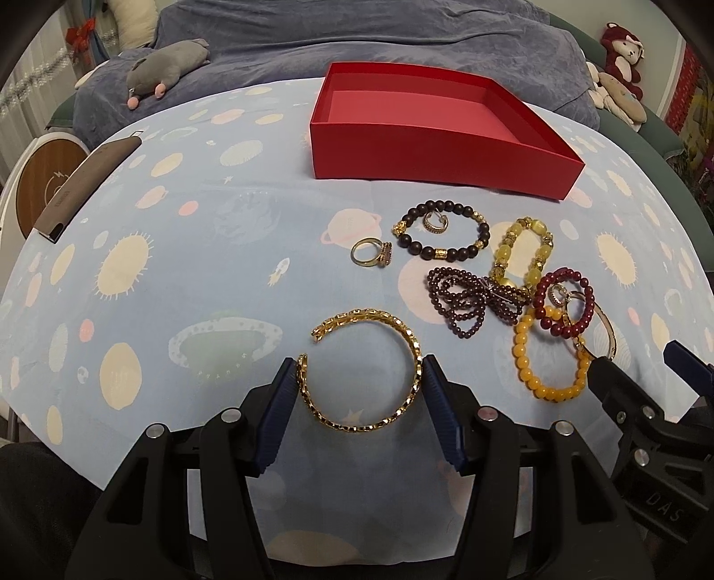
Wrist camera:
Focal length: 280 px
lens-to-point at (284, 209) distance - 18.8 cm.
less depth (the point at (504, 391) vs the point at (238, 322)) - The point at (504, 391).
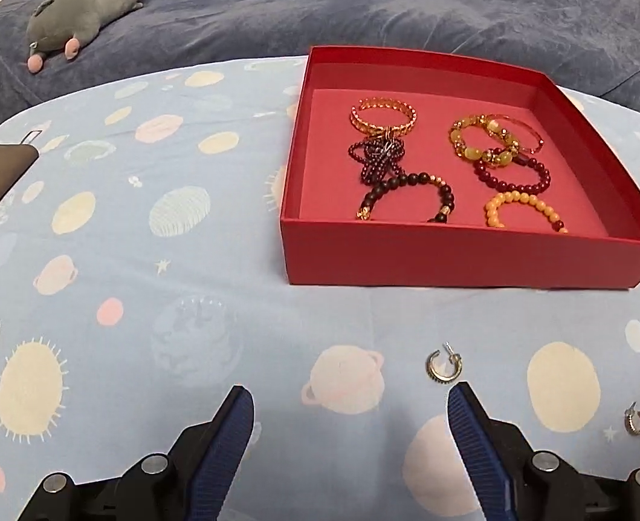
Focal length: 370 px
lens-to-point at (121, 72) distance - 73.5 cm.
less depth (the point at (584, 50) vs the point at (492, 507)) - The point at (492, 507).
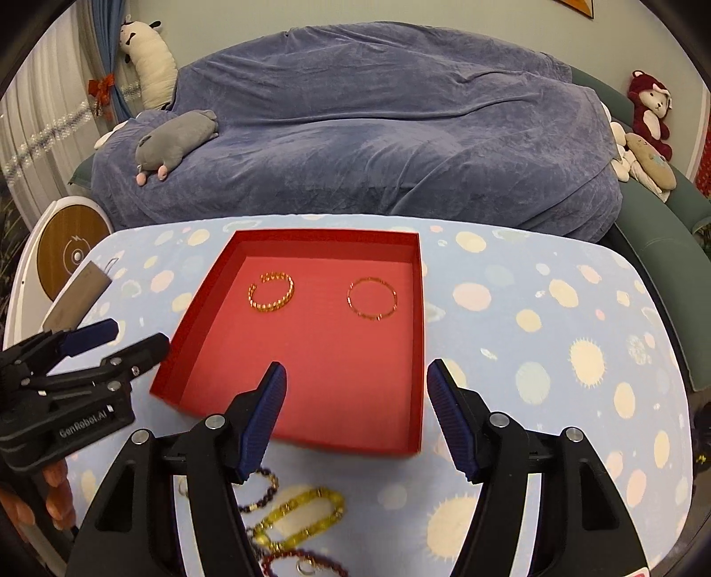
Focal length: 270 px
lens-to-point at (328, 140) distance - 78.4 cm.
less depth (the point at (156, 243) vs the point at (581, 413)) - The point at (581, 413).
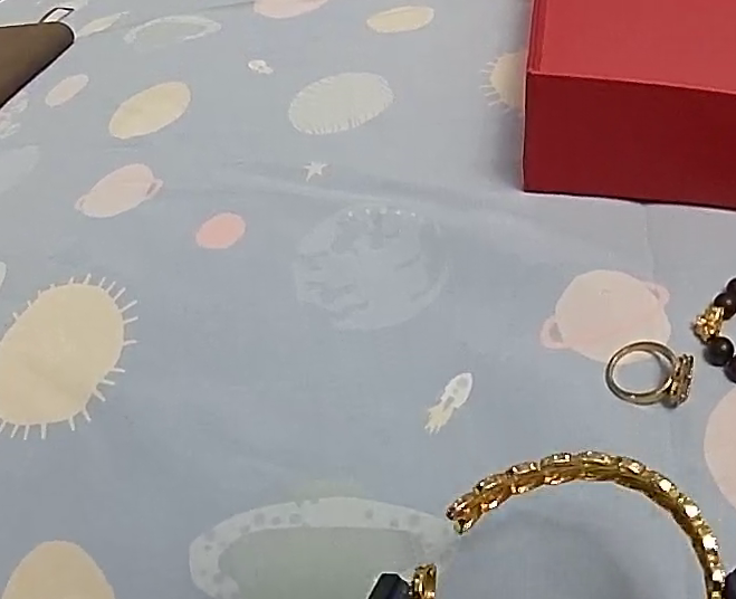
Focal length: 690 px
lens-to-point at (439, 386) distance - 19.5 cm.
less depth (the point at (323, 570) vs the point at (378, 85)) - The point at (323, 570).
